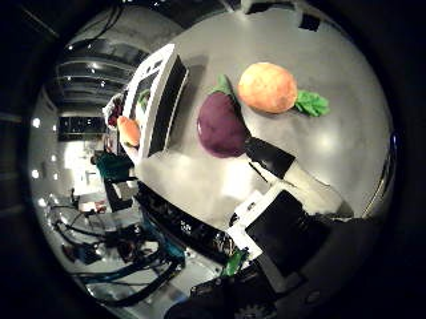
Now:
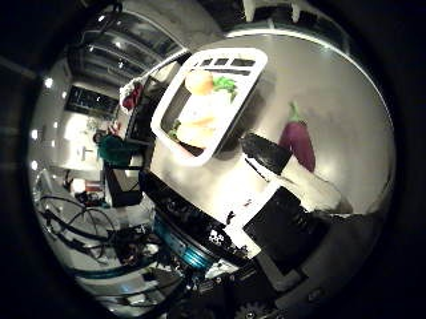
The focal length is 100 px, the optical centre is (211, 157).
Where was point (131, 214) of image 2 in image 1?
[123, 216]
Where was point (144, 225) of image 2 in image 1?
[136, 224]
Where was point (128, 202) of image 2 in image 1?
[123, 207]
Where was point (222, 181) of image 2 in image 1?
[177, 173]
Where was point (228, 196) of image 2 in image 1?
[183, 186]
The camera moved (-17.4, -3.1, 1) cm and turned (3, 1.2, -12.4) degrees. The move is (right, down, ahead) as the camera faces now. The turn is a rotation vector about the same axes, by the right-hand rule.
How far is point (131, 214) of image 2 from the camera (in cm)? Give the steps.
Same point in image 1: (123, 216)
Lens distortion: too large to triangulate
Depth ≈ 32.3 cm
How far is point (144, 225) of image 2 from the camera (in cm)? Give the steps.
Same point in image 1: (136, 224)
Lens distortion: too large to triangulate
Depth ≈ 38.1 cm
